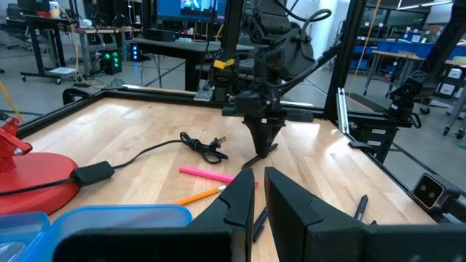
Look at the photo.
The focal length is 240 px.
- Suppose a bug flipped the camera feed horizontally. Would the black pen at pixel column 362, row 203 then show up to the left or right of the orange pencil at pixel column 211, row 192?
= left
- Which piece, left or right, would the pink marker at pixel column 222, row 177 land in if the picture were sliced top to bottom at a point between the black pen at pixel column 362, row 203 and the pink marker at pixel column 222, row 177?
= left
